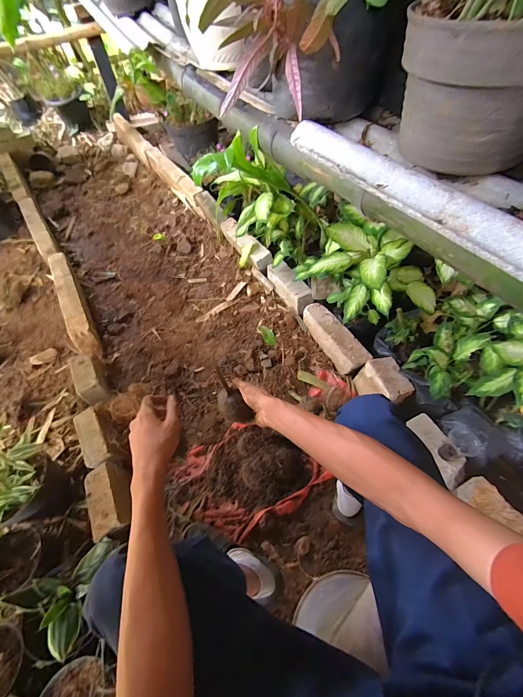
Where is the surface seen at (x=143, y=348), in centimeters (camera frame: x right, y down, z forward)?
(-47.7, -0.1, 120.9)

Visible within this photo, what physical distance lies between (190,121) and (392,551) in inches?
86.60

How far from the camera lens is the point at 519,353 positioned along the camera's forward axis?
0.667m

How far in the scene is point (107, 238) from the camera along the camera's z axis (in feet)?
5.256

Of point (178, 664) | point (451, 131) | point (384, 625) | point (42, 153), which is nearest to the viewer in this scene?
point (178, 664)

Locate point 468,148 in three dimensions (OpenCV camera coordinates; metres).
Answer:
(0.244, -0.236, 0.353)

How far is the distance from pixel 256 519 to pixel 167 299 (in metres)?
0.982

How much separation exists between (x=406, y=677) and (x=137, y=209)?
2016mm

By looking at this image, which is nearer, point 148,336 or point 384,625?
point 384,625

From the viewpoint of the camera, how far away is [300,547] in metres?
0.767

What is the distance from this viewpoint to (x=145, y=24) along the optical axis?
45.82 inches

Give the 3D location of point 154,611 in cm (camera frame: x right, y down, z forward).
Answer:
(-11.3, 27.7, 31.6)

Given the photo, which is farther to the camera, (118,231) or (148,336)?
(118,231)

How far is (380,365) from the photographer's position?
0.928 meters

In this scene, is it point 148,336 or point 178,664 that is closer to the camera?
point 178,664

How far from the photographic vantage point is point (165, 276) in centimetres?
144.6

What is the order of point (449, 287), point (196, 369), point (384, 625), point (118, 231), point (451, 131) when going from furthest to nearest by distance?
1. point (118, 231)
2. point (196, 369)
3. point (449, 287)
4. point (384, 625)
5. point (451, 131)

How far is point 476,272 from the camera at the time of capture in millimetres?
416

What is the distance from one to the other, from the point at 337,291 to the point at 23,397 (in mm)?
1221

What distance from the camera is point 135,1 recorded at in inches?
46.61

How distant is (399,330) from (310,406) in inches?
14.59

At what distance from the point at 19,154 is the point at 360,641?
2.741 meters

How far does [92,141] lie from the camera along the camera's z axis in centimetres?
206.9
